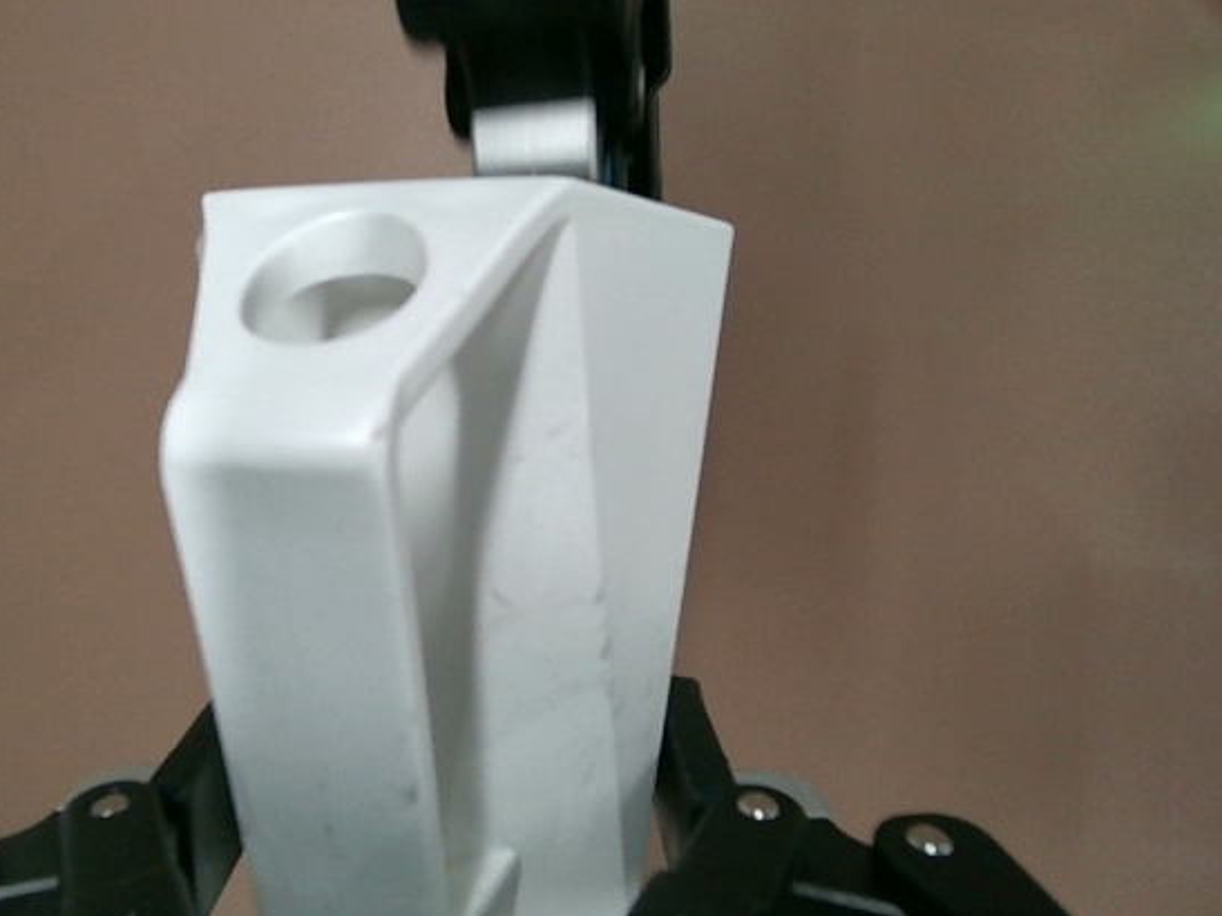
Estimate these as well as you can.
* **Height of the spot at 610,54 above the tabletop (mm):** 364
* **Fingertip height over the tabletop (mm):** 381
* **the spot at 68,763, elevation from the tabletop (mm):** 0
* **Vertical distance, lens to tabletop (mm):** 552
